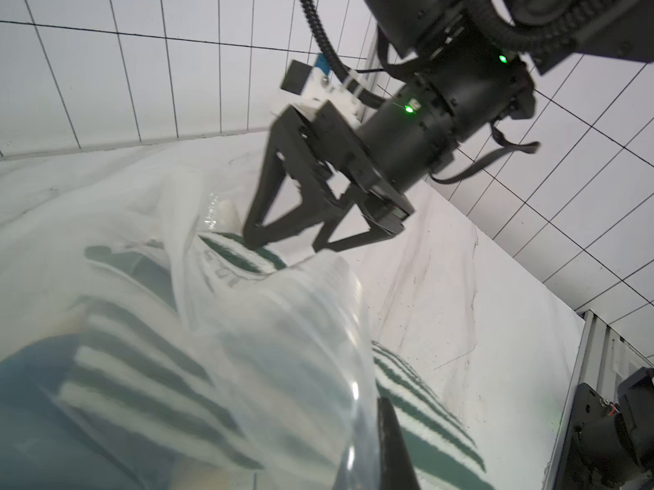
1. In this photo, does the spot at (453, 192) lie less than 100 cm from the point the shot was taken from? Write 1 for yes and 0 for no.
1
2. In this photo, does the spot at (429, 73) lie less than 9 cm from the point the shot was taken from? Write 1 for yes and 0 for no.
0
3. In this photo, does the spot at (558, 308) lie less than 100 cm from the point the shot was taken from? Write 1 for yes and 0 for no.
1
